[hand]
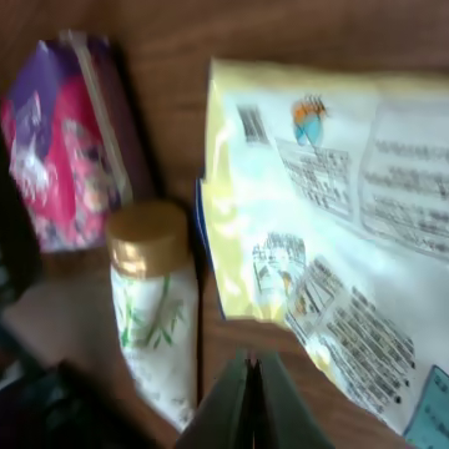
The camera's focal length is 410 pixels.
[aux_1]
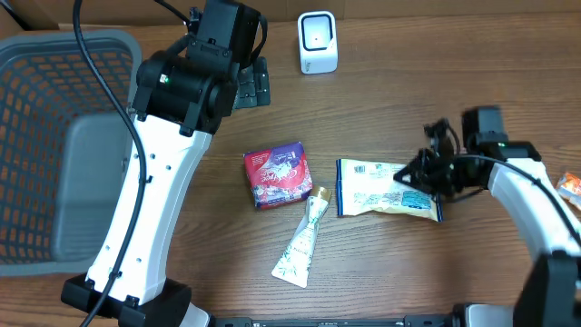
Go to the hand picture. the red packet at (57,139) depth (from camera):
9 inches.
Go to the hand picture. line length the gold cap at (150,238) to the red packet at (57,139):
3 inches.
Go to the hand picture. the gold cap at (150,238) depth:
9 inches.
